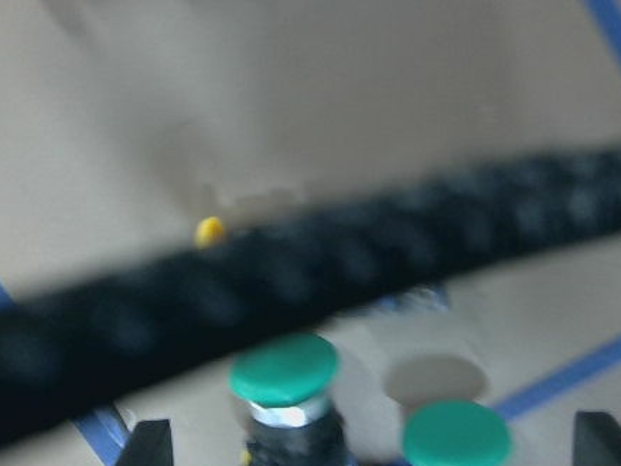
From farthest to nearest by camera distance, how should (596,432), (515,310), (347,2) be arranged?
(515,310)
(347,2)
(596,432)

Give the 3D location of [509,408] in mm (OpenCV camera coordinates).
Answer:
(81, 71, 269)

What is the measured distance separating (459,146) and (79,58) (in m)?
0.14

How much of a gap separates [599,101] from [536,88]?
2.4cm

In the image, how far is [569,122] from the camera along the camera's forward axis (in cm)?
24.3

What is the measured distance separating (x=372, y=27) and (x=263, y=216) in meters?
0.08

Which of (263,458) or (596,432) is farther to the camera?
(263,458)

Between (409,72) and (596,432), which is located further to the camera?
(409,72)

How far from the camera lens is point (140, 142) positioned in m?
0.24

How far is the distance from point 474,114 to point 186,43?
110 mm

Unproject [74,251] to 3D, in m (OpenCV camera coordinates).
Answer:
(-0.090, 0.007, 0.253)

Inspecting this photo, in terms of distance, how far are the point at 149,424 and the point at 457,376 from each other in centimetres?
15.4

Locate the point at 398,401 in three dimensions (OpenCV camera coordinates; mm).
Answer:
(35, 68, 268)

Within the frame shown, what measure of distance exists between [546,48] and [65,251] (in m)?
0.20

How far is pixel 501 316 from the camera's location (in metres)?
0.26

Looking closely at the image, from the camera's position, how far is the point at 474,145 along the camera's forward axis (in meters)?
0.24

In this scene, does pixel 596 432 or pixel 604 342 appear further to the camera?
pixel 604 342

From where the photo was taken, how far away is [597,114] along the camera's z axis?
0.793 feet

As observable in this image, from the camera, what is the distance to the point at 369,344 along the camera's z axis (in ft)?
0.86

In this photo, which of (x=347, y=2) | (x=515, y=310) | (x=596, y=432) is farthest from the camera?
(x=515, y=310)

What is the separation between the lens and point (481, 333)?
262 millimetres

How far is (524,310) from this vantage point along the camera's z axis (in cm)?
26.0

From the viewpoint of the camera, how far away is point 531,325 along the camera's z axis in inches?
10.27
